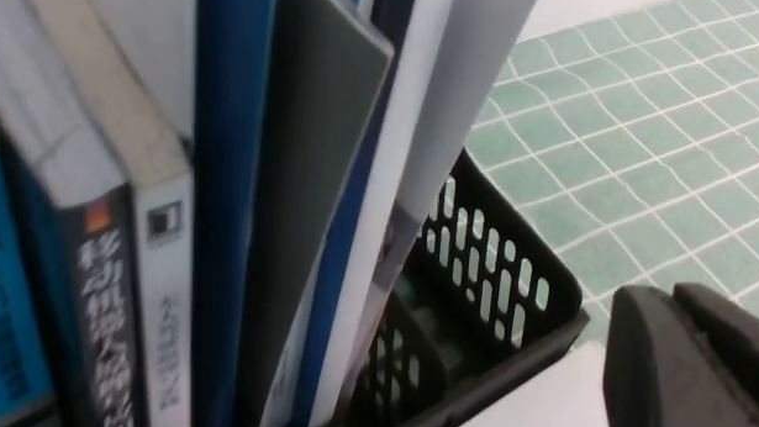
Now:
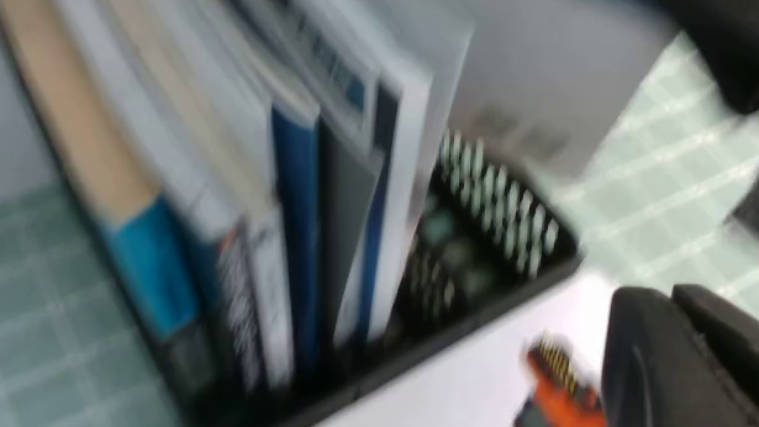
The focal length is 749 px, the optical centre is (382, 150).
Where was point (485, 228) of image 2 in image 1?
[456, 283]
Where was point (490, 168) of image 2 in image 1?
[463, 213]
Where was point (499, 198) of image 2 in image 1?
[473, 247]
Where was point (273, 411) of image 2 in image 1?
out of view
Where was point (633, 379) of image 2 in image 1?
on the gripper
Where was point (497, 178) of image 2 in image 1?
[470, 219]
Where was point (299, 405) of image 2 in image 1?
out of view
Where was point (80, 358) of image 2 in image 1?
out of view
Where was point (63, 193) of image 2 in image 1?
out of view
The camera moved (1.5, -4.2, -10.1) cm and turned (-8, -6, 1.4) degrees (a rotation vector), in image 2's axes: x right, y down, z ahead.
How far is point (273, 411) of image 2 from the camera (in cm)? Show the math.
Match in image 1: out of view, so can't triangulate
Estimated depth ~ 42.0 cm
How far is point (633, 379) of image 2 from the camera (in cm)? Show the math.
Match in image 1: it moves with the camera, so can't triangulate
Estimated depth ~ 10.1 cm
